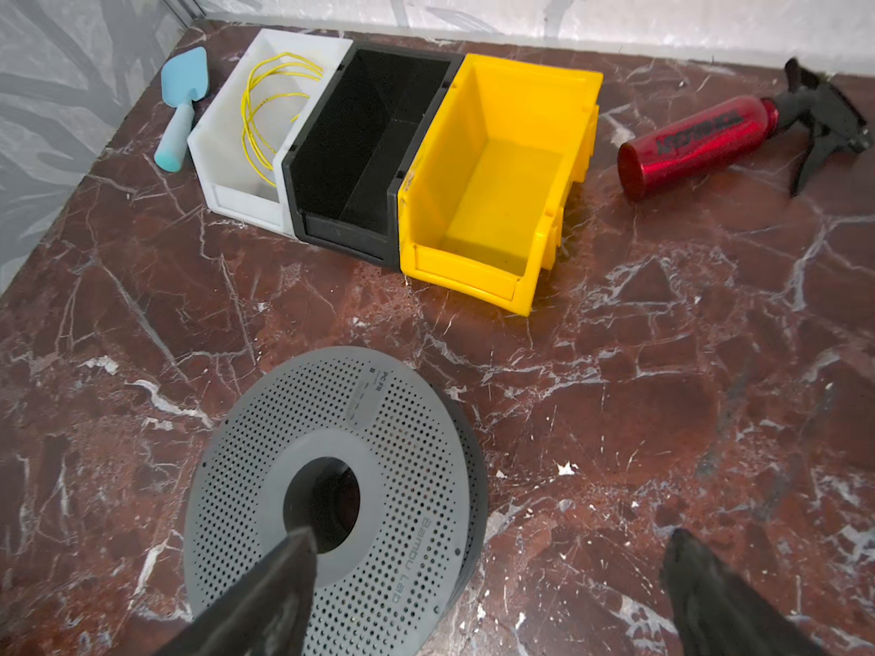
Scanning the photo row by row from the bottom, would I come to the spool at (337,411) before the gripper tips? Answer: no
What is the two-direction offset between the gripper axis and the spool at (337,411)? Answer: left: 10.0 cm, then down: 7.5 cm
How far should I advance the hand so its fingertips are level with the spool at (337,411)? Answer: 14.8 cm
